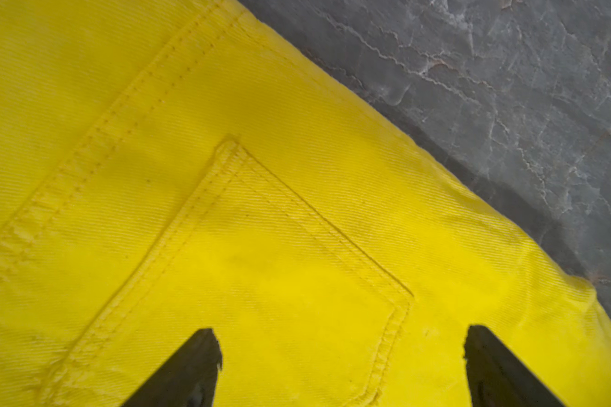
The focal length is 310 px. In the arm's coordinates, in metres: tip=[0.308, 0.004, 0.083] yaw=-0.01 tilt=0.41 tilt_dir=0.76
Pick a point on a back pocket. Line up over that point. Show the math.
Back pocket: at (270, 281)
Spot straight below the gripper: (298, 264)
Error right in the picture ≈ -0.013 m
Error up in the picture ≈ -0.008 m
Picture right, in the arm's axes = (cos(yaw), sin(yaw)) = (cos(-0.01), sin(-0.01)) = (1.000, -0.010)
Picture up, in the arm's axes = (-sin(yaw), cos(yaw)) = (0.010, 1.000)
Move = error right × picture right + error up × picture up = -0.013 × (1.000, -0.010) + (-0.008) × (0.010, 1.000) = (-0.013, -0.008) m
Goal = tip + move = (0.308, 0.004) + (-0.013, -0.008) = (0.295, -0.004) m
Length of the move = √((-0.013)² + (-0.008)²) = 0.015 m
Already lined up (within 0.02 m)? 0.015 < 0.02, so yes
